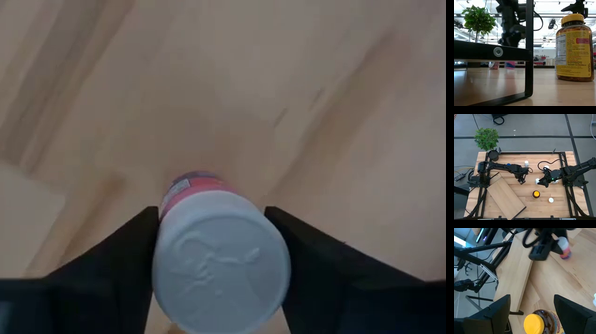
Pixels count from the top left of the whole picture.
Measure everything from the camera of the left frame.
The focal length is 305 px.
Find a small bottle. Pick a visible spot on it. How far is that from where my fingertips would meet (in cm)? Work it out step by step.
Where the fingertips would meet: at (215, 224), depth ≈ 11.0 cm
Small bottle: at (221, 264), depth ≈ 8.1 cm
Forward = object depth - fingertip depth = 8.1 - 11.0 = -2.9 cm
Right of the fingertips ≈ -0.1 cm
Down from the fingertips ≈ 0.6 cm
Total distance = sqrt(forward^2 + right^2 + down^2) = sqrt((-2.9)^2 + (-0.1)^2 + 0.6^2) = 3.0 cm
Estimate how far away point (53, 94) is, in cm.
14.9
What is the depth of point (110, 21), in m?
0.14
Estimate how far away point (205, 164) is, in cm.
16.4
